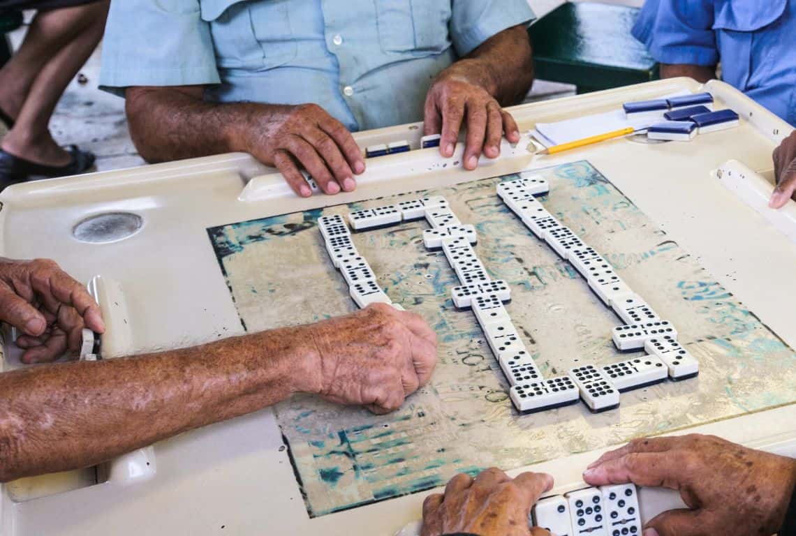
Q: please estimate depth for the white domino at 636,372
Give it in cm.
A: 122.7cm.
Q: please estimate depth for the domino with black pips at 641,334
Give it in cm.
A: 126.9cm.
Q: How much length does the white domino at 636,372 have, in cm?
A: It measures roughly 5.6cm.
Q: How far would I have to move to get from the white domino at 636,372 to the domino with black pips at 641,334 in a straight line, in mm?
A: They're about 54mm apart.
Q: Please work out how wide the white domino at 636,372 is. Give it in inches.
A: It measures about 1.1in.
